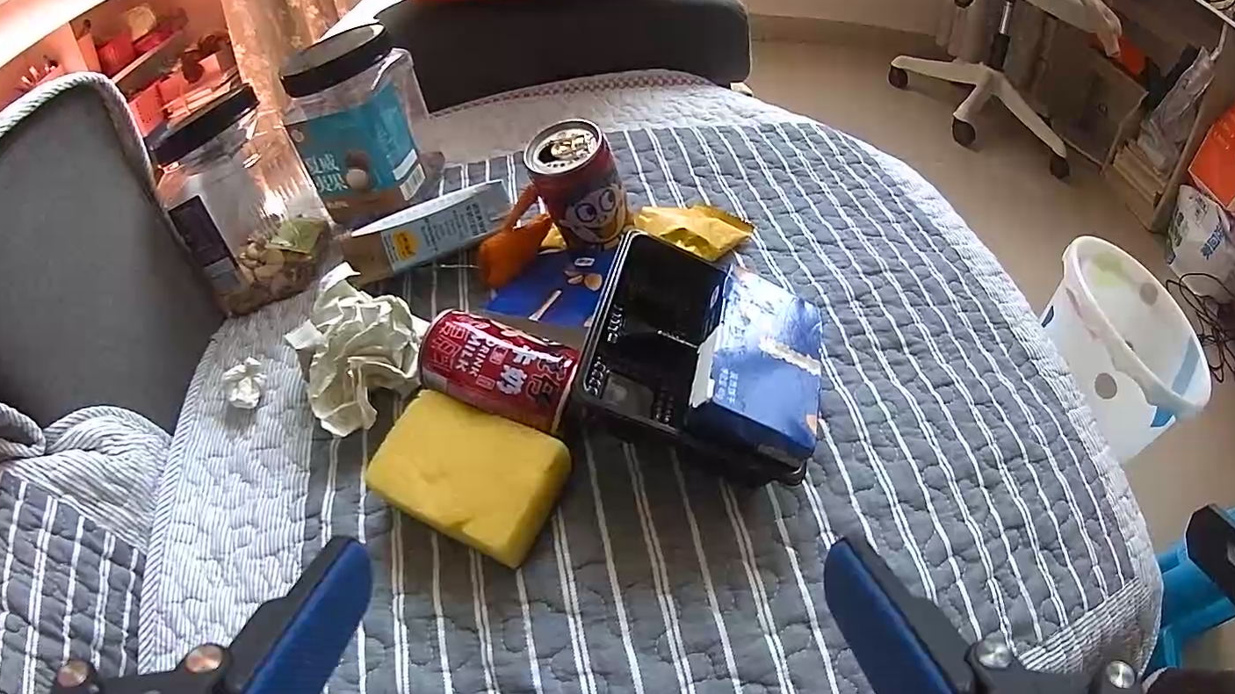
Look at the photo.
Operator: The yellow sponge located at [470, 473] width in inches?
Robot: 2.4
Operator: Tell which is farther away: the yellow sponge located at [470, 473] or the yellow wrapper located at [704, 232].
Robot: yellow wrapper
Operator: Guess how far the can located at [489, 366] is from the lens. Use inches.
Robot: 10.2
